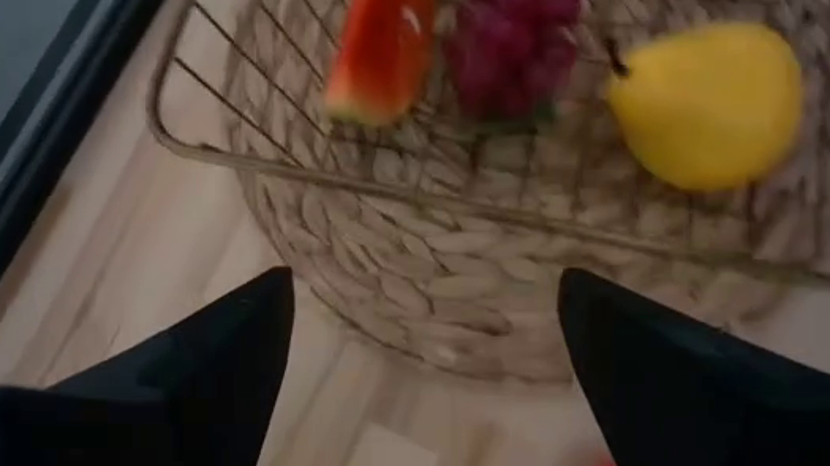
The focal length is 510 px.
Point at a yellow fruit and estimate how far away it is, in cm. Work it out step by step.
Position in the image: (707, 86)
Endpoints: (687, 31), (738, 186)
Span in the image = √((738 − 687)² + (186 − 31)²) = 163 px
Physical span ≈ 7.2 cm
Depth = focal length × physical span / span in the image = 510 × 7.2 / 163 = 22.5 cm
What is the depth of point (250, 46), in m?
0.34
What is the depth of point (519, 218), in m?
0.28
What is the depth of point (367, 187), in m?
0.29
